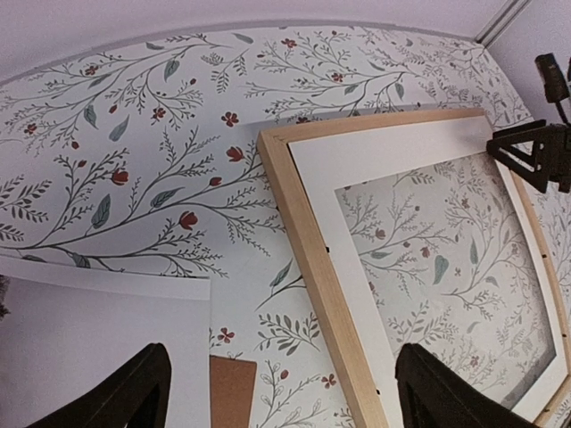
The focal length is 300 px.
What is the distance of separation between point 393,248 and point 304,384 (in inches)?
5.84

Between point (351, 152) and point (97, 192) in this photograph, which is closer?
point (97, 192)

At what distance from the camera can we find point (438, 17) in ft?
1.444

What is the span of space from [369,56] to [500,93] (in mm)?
303

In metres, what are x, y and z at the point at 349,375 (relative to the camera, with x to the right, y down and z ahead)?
(0.050, 0.125, 0.202)

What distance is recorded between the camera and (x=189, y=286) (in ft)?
0.725

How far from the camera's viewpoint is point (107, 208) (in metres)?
0.226

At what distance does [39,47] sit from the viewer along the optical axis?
0.242 metres

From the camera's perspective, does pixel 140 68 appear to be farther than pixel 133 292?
Yes

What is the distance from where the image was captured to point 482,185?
33.9cm

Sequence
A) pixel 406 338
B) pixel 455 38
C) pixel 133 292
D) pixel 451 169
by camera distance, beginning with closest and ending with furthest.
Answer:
pixel 133 292 → pixel 406 338 → pixel 451 169 → pixel 455 38

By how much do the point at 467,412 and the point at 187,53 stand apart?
1.208 ft

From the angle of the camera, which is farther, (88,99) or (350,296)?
(88,99)

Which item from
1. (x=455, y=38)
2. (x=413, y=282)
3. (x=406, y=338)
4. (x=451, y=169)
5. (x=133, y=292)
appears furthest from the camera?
(x=455, y=38)

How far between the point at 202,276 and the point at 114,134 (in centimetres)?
15.7

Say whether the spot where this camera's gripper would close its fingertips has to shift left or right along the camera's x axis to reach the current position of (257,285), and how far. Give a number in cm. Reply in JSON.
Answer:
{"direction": "left", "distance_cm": 2.0}

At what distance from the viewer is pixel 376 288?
0.257 m

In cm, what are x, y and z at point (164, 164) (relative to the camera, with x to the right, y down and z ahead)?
(-10.4, -4.0, 25.2)

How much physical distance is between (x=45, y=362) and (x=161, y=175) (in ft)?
0.624

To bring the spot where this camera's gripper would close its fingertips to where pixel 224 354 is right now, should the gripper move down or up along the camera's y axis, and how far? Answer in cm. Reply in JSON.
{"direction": "down", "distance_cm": 5.8}

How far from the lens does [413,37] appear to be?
1.388 ft

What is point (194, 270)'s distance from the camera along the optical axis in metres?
0.228

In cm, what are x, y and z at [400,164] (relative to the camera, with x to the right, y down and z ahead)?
(12.0, -4.6, 29.4)

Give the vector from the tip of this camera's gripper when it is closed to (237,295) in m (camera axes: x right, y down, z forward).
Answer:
(-0.035, 0.015, 0.135)

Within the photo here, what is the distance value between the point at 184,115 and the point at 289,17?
0.725 feet

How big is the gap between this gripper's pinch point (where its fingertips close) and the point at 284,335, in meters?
0.141

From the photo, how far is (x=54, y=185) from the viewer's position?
0.220 meters
